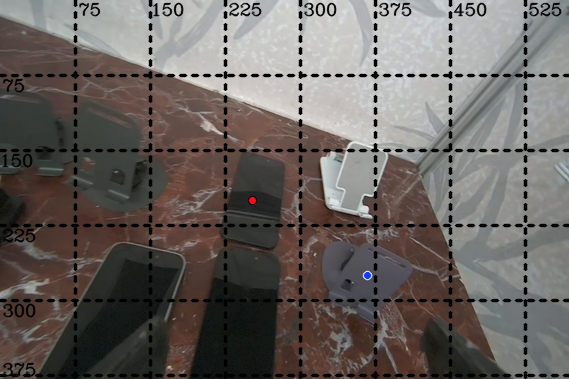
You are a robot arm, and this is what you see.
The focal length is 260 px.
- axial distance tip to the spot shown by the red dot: 241 millimeters.
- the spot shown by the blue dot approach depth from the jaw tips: 141 millimeters.
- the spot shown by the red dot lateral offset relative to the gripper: 50 millimeters left.
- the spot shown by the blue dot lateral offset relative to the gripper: 82 millimeters right.
